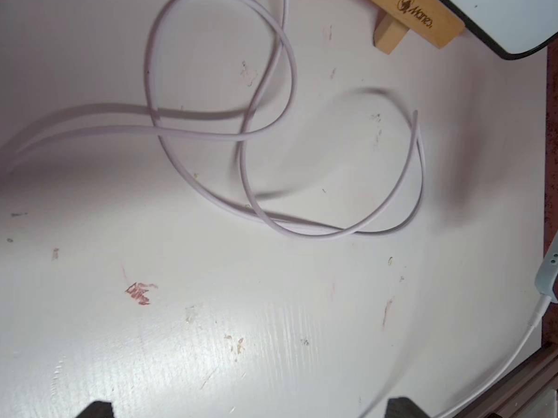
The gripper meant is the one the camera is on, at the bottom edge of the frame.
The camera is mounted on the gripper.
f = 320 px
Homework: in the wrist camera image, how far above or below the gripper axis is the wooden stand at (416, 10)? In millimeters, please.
You need 120 millimetres up.
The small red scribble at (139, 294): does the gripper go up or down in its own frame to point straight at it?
Shift down.
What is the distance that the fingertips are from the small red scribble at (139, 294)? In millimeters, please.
It measures 118 millimetres.
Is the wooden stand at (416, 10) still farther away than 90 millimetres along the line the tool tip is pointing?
Yes
